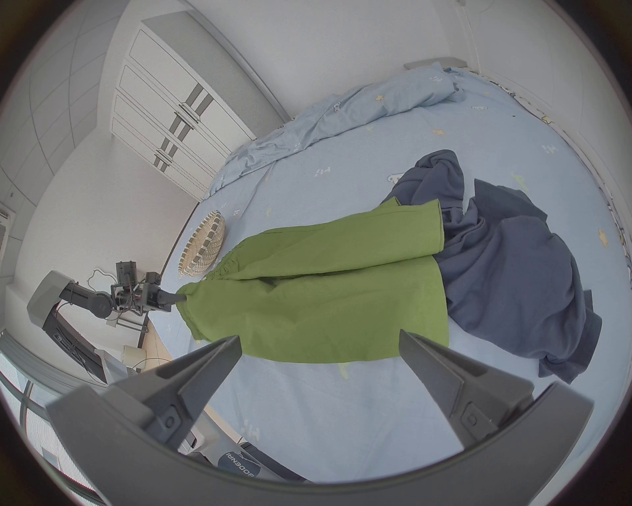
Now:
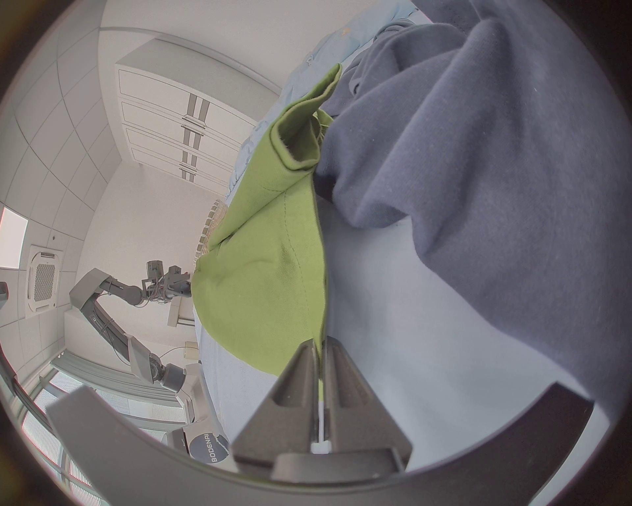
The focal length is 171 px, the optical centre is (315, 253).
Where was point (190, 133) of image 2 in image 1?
[180, 122]
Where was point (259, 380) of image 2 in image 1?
[328, 387]
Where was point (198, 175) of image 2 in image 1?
[172, 167]
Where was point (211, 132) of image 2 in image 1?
[202, 129]
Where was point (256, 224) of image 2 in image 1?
[360, 282]
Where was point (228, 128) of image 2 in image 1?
[222, 131]
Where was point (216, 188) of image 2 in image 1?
[186, 185]
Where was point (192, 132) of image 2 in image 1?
[182, 122]
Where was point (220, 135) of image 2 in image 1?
[210, 135]
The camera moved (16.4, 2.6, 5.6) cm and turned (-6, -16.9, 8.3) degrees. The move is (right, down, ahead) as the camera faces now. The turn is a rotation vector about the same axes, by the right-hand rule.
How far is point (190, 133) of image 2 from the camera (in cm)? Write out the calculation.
Same point in image 1: (180, 122)
Lens distortion: too large to triangulate
Depth ≈ 117.6 cm
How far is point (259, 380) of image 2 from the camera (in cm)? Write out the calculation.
Same point in image 1: (328, 387)
Lens distortion: too large to triangulate
Depth ≈ 14.9 cm
